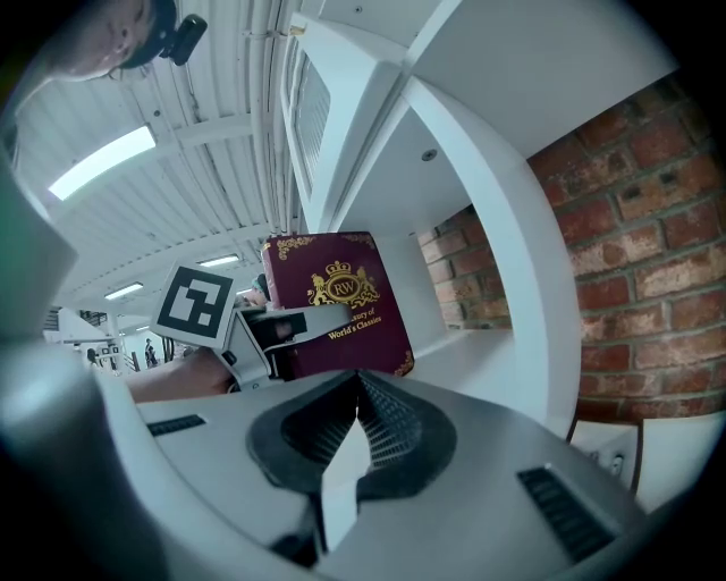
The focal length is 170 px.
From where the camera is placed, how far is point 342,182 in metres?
0.162

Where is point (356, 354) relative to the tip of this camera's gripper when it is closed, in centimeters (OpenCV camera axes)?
(0.0, 2.9, 9.7)

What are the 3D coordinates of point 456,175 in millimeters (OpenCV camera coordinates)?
(108, -130, 162)

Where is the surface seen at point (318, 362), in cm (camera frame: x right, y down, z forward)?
(-4.9, 8.1, 17.7)

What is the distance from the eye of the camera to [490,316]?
1.137ft

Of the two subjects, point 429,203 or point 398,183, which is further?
point 429,203

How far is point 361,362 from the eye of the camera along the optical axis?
8.03 inches

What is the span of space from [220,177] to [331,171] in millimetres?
2371

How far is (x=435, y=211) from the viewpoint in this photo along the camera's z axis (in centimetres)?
25.6

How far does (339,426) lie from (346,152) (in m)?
0.201

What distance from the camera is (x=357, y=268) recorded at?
23.2 centimetres

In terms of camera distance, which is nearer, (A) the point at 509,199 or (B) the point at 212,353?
(A) the point at 509,199

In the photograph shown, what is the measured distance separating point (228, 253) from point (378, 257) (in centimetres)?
361.1

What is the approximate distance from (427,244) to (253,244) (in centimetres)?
341.5

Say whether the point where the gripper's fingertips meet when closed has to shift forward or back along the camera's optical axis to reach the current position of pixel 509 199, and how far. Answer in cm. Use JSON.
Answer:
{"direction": "back", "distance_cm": 5.3}

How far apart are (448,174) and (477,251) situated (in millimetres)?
252

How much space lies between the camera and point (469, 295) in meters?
0.391

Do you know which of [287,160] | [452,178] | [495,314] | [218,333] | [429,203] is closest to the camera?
[218,333]

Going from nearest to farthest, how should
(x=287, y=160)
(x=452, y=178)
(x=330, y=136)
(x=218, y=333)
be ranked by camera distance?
(x=218, y=333) → (x=330, y=136) → (x=452, y=178) → (x=287, y=160)

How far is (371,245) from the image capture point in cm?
25.4

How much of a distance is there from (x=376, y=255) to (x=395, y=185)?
11.0cm

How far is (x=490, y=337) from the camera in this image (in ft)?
0.804

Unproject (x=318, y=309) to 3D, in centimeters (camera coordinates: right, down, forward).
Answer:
(-4.4, 2.1, 16.8)

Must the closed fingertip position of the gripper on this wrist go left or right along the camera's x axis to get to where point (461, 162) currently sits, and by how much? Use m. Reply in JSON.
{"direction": "right", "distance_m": 0.053}

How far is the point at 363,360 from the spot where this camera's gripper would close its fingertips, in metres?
0.107

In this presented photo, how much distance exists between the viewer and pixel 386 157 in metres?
0.118

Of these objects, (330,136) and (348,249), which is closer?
(330,136)
